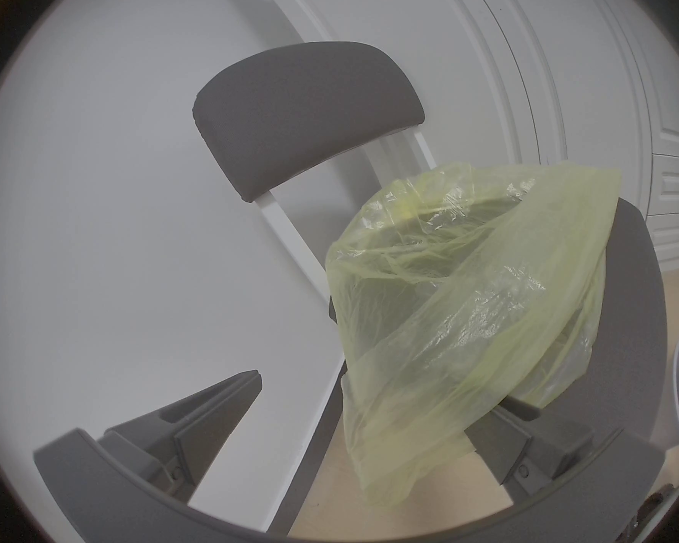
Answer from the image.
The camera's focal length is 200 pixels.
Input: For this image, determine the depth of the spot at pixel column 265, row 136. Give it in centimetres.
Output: The estimated depth of the spot at pixel column 265, row 136 from the camera is 20.6 centimetres.
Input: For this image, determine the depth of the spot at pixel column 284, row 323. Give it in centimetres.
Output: The estimated depth of the spot at pixel column 284, row 323 from the camera is 46.5 centimetres.
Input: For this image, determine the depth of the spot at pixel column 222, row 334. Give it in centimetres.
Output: The estimated depth of the spot at pixel column 222, row 334 from the camera is 34.3 centimetres.
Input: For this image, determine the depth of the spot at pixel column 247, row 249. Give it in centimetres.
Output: The estimated depth of the spot at pixel column 247, row 249 from the camera is 41.3 centimetres.
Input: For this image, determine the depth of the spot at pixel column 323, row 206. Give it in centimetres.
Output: The estimated depth of the spot at pixel column 323, row 206 from the camera is 60.8 centimetres.
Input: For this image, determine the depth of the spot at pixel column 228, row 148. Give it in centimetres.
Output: The estimated depth of the spot at pixel column 228, row 148 from the camera is 19.4 centimetres.
